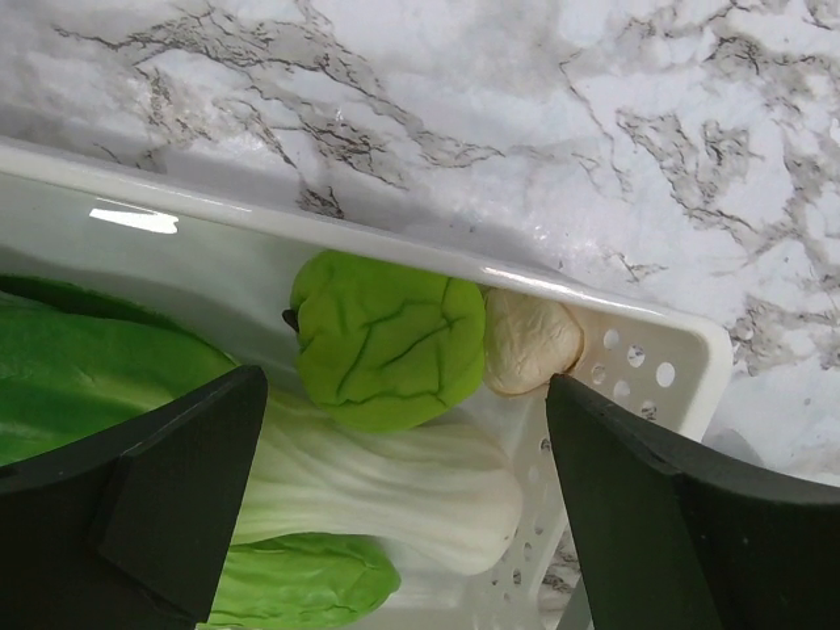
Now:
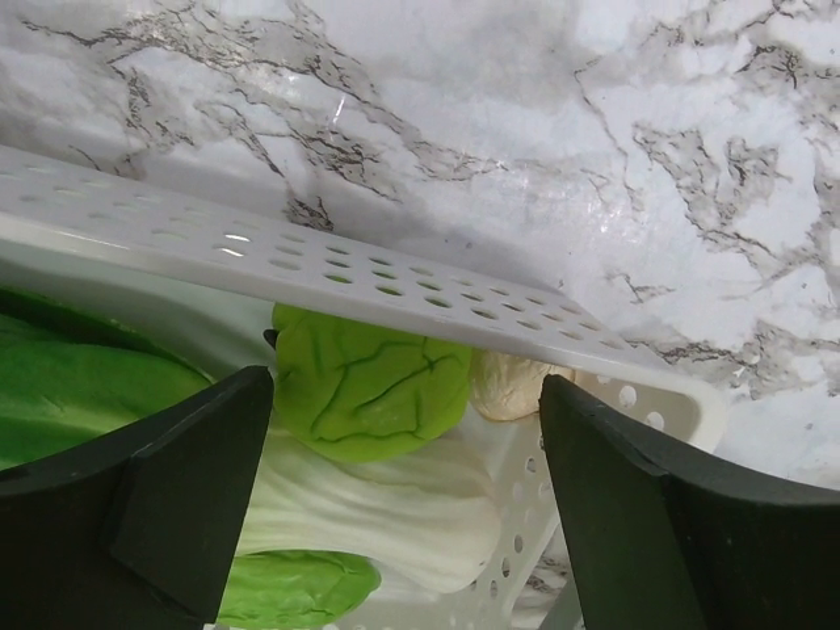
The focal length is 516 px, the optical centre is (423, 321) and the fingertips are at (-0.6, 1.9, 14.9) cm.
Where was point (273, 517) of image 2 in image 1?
[298, 494]
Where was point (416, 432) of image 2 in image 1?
[439, 394]
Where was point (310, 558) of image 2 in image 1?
[331, 552]
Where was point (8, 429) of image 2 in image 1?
[42, 398]
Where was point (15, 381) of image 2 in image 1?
[49, 350]
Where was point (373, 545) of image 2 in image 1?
[397, 521]
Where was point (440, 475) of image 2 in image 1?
[459, 451]
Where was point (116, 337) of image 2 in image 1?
[142, 317]
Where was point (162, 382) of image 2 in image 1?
[187, 359]
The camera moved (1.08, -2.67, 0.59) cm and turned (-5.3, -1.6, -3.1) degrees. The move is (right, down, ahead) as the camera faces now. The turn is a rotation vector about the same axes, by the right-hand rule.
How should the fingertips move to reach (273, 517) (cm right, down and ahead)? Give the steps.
In image 1: (298, 494)
Lens distortion: small
Corrected for the turn = (298, 494) rotated by (5.3, 1.6, 3.1) degrees = (309, 435)
Disparity in y = 435 - 517 = -82 px
Pixels from centre = 435 - 321 = 114 px
Depth = (focal length × move down - pixels from centre × move ahead) / disparity = (516 × (-2.67) - 114 × 0.59) / (-82) = (-1377.72 - 67.26) / (-82) = -1444.98 / (-82) = 17.6 cm
Right of the camera = (x - centre x) × depth / focal length = (273 - 423) × 17.6 / 516 = -5.1 cm
Down from the camera = (y - centre y) × depth / focal length = (517 - 321) × 17.6 / 516 = 6.7 cm
From the fingertips = (right, down, depth) - fingertips = (-5.1, 6.7, 17.6) - (-0.6, 1.9, 14.9) = (-4.5, 4.8, 2.7) cm
Would closing now pinch that exact spot? no
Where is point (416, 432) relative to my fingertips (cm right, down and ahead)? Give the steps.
In image 1: (439, 394)
Lens distortion: small
Corrected for the turn = (439, 394) rotated by (5.3, 1.6, 3.1) degrees = (451, 347)
Disparity in y = 347 - 432 = -85 px
Pixels from centre = 347 - 321 = 26 px
Depth = (focal length × move down - pixels from centre × move ahead) / disparity = (516 × (-2.67) - 26 × 0.59) / (-85) = (-1377.72 - 15.34) / (-85) = -1393.06 / (-85) = 16.4 cm
Right of the camera = (x - centre x) × depth / focal length = (416 - 423) × 16.4 / 516 = -0.2 cm
Down from the camera = (y - centre y) × depth / focal length = (432 - 321) × 16.4 / 516 = 3.5 cm
From the fingertips = (right, down, depth) - fingertips = (-0.2, 3.5, 16.4) - (-0.6, 1.9, 14.9) = (0.4, 1.6, 1.5) cm
Would closing now pinch that exact spot? no
